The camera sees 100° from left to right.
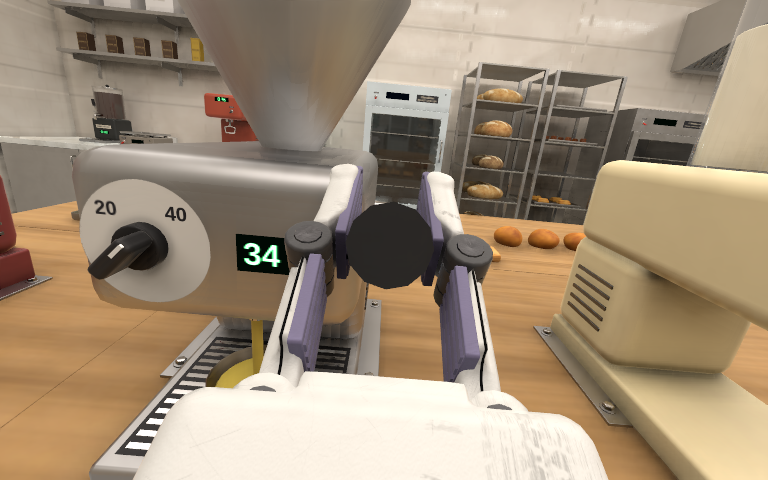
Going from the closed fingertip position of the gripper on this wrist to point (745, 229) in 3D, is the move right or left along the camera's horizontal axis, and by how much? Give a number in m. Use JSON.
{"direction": "right", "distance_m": 0.270}

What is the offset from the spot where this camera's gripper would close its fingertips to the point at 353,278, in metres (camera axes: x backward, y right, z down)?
(-0.077, -0.022, 0.037)

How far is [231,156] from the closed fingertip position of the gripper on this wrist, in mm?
123

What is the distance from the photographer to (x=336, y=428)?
1.98 inches

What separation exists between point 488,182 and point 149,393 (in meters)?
3.254

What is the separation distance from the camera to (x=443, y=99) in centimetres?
240.2

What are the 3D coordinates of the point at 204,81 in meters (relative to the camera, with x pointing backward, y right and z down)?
(-2.992, -1.646, -1.453)

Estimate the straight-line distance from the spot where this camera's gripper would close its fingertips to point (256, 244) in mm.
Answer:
101

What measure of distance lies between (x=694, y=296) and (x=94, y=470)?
1.821 feet

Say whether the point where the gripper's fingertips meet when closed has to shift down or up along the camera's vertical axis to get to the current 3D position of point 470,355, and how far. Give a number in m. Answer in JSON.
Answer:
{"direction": "down", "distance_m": 0.039}

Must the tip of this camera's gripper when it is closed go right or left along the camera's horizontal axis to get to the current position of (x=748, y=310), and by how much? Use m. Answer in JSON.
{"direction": "right", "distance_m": 0.267}

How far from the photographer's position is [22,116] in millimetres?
2672

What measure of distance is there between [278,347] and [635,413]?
1.328 feet

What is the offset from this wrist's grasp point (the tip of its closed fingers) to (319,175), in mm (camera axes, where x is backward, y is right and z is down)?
(-56, -40, -26)

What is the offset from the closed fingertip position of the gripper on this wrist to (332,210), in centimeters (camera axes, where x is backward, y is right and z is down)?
(2.3, -2.0, 0.1)

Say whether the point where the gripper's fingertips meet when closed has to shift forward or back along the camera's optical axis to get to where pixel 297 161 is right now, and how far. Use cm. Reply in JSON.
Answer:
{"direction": "forward", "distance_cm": 7.2}

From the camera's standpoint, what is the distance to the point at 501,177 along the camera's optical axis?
311.4 centimetres

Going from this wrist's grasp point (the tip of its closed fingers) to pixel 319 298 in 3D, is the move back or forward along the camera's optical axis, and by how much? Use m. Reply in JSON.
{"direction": "back", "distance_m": 0.041}

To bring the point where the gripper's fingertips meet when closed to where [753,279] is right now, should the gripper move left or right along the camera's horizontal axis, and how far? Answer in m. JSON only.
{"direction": "right", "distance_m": 0.267}

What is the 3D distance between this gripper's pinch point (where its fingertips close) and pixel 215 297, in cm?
14.0
